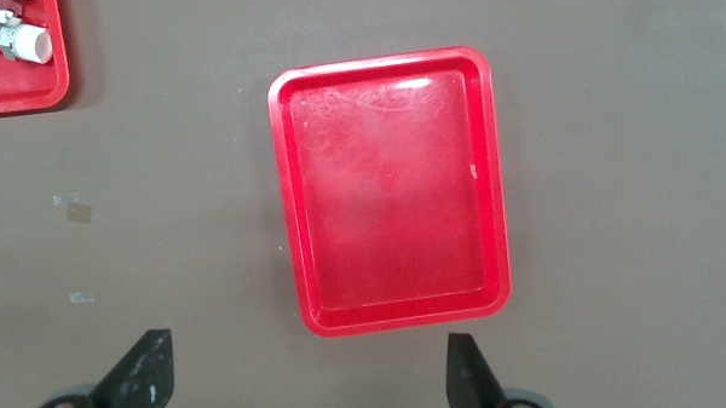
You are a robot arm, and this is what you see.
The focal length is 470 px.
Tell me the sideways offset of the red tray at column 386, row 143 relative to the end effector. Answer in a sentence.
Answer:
To be in line with the red tray at column 386, row 143, the fingertips should slide 66 mm to the right.
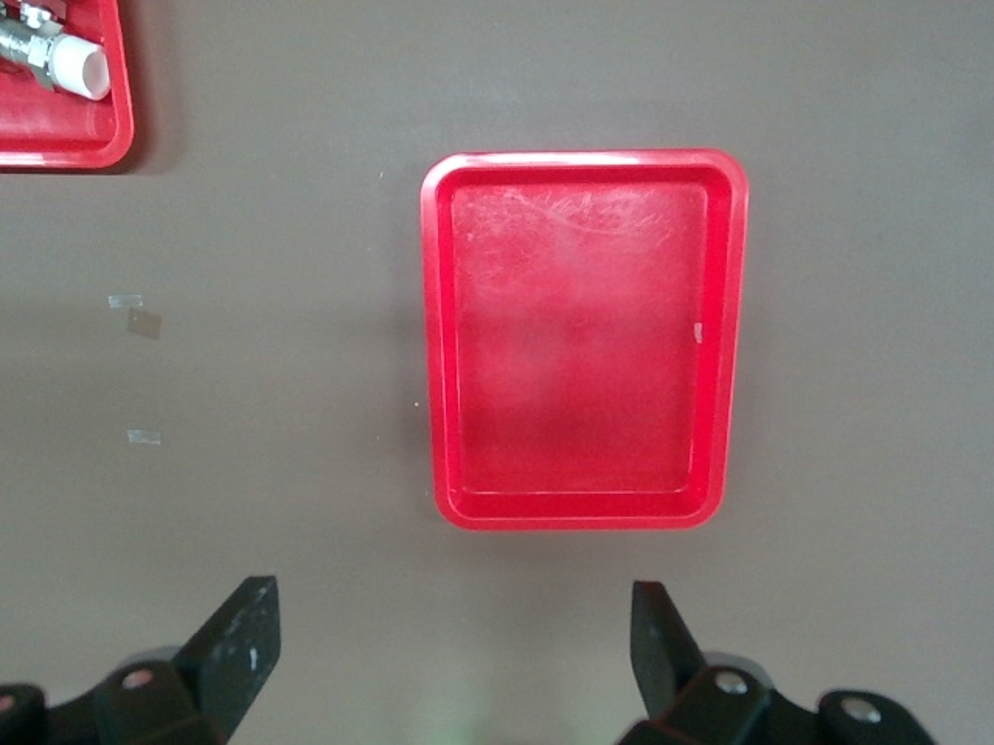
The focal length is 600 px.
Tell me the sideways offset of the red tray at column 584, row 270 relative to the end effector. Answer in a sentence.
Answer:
To be in line with the red tray at column 584, row 270, the fingertips should slide 87 mm to the right.
